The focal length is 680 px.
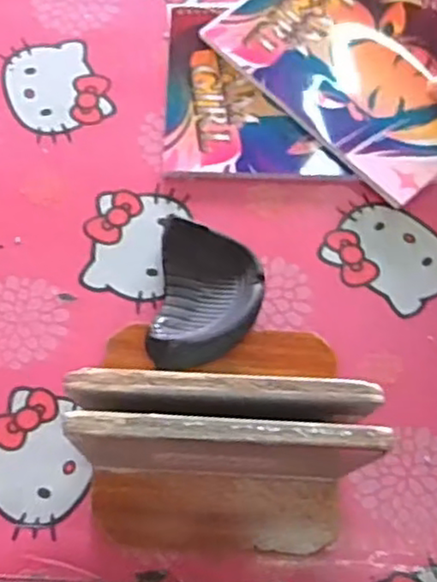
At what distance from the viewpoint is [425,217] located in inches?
18.72

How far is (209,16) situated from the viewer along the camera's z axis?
534 mm

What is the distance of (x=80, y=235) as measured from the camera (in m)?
0.465

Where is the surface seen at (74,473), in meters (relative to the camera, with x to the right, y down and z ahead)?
(-0.087, 0.112, 0.405)

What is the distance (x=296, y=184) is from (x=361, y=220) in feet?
0.170

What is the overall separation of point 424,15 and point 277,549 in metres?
0.398

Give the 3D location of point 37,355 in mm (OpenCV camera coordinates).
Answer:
(-116, 42, 431)

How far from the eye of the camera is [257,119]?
1.630 feet

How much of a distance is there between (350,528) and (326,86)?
0.309m

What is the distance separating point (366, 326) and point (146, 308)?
146 mm

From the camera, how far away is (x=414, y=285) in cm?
45.8

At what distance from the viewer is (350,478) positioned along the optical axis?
1.341ft

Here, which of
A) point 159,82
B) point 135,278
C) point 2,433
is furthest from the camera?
point 159,82

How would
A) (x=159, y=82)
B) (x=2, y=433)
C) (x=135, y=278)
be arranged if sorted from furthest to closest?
(x=159, y=82) > (x=135, y=278) > (x=2, y=433)

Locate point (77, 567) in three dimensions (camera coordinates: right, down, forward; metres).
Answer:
(-0.083, 0.163, 0.388)

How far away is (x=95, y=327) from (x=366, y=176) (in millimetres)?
215

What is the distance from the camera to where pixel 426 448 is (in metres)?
0.416

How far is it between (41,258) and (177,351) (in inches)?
4.95

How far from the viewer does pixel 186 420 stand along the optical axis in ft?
0.999

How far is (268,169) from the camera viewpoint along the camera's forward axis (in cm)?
48.7

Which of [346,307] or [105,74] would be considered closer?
[346,307]

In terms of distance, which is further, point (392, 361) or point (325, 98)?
point (325, 98)

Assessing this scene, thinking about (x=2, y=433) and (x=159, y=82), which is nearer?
(x=2, y=433)
